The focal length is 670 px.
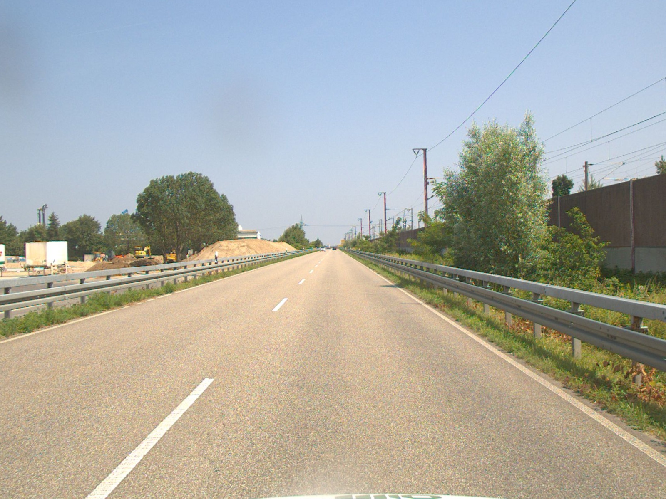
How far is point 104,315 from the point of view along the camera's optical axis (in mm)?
14918

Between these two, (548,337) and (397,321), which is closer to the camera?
(548,337)

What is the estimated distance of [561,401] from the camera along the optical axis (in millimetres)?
6639

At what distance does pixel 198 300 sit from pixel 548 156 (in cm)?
1303

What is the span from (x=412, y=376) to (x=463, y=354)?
1785mm

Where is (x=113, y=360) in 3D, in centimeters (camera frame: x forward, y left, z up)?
(906, 293, -141)

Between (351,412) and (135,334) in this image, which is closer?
(351,412)

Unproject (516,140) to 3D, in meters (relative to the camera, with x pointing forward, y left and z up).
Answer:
(22.90, -6.32, 3.58)

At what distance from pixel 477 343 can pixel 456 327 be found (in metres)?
2.10

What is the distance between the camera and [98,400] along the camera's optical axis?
6707 mm

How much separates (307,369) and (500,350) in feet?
10.7

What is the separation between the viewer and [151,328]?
41.2 ft

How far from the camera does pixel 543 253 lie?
2008cm

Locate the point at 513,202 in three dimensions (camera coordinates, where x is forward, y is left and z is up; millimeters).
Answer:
(23153, -6252, 1544)

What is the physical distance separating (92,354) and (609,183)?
20922 mm

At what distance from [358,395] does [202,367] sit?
2.44 metres

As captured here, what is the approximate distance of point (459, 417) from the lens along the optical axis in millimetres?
6026

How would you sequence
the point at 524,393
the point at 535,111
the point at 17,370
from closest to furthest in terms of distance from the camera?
the point at 524,393, the point at 17,370, the point at 535,111

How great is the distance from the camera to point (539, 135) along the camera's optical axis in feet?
77.0

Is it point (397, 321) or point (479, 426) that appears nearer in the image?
point (479, 426)

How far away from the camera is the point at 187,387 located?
7.31m

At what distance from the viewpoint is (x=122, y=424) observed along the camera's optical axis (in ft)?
19.0

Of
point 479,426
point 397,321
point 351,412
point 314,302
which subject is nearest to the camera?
point 479,426
